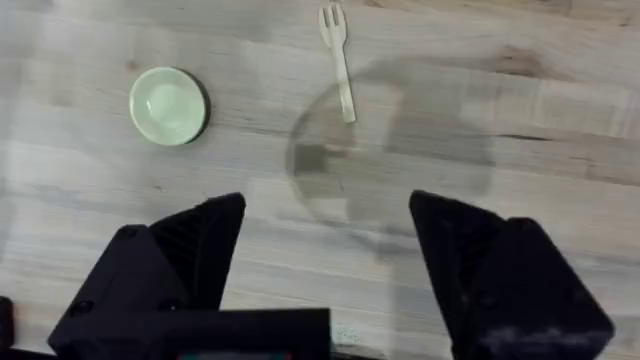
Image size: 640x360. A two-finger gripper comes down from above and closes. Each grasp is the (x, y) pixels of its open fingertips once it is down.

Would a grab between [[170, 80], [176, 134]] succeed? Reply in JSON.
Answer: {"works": false, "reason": "too_narrow"}

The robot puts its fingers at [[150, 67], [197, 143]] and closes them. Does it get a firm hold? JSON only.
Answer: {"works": true}

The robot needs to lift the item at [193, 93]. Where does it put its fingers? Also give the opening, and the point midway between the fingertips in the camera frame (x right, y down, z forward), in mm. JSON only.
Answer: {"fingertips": [[165, 63], [178, 150]], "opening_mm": 90, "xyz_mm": [-159, -71, 383]}

